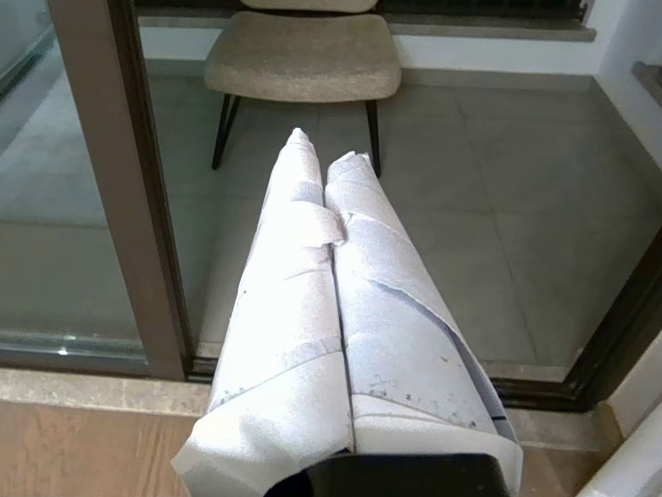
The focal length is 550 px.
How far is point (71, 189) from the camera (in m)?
0.96
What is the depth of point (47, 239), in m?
1.06
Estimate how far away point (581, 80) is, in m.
2.23
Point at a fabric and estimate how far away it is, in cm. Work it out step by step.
Position in the image: (283, 58)
Opposite edges: (209, 55), (398, 59)
Apparent size = sqrt((398 - 209)**2 + (59 - 55)**2) = 189 px
True size ~ 62.0 cm
Distance from the camera = focal length * true size / apparent size = 550 * 62.0 / 189 = 180.4 cm
